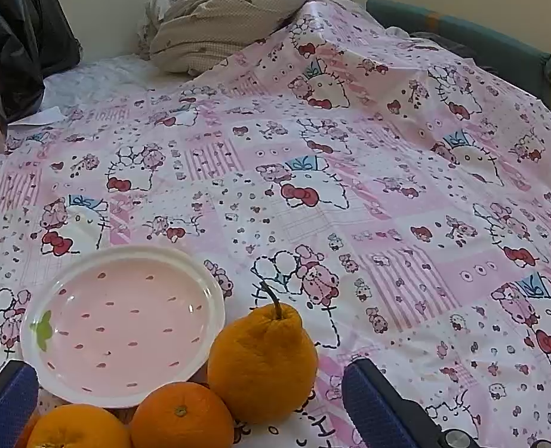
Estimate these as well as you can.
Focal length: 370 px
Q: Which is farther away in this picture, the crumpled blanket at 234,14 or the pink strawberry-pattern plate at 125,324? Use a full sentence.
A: From the camera's viewpoint, the farther of the crumpled blanket at 234,14 and the pink strawberry-pattern plate at 125,324 is the crumpled blanket.
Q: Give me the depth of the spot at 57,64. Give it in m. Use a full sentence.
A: In camera coordinates, the spot at 57,64 has a depth of 1.213 metres.
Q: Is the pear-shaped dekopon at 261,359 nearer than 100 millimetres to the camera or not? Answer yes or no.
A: No
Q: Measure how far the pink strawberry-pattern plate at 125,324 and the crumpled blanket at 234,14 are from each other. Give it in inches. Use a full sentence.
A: Measured in 3D, the distance from the pink strawberry-pattern plate at 125,324 to the crumpled blanket at 234,14 is 32.0 inches.
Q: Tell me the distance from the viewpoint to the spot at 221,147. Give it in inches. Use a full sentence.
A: The spot at 221,147 lies at roughly 24.0 inches from the camera.
